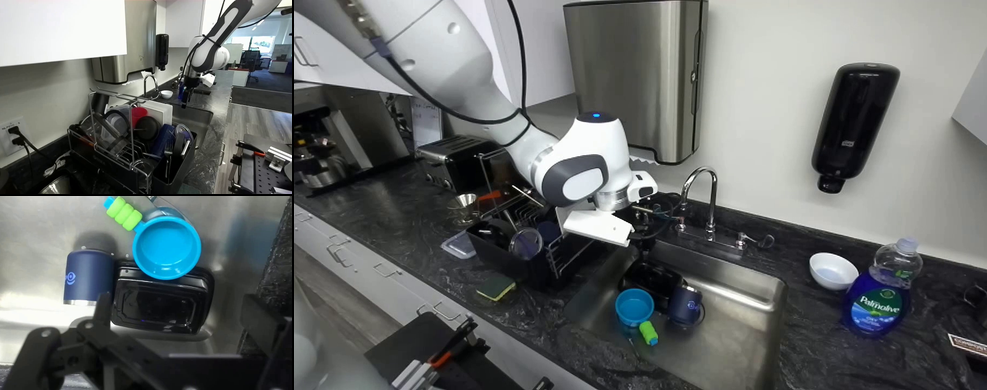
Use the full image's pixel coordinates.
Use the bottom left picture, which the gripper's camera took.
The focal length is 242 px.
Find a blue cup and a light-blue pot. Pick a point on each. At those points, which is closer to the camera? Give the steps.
Blue cup: pixel (89, 277), depth ≈ 41.4 cm
Light-blue pot: pixel (166, 247), depth ≈ 46.8 cm
Comparison: 41.4 < 46.8
Closer: blue cup
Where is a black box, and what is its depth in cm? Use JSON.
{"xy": [164, 305], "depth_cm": 46.3}
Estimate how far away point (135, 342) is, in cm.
9.5
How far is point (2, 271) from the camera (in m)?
0.51
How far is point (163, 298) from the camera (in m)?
0.46
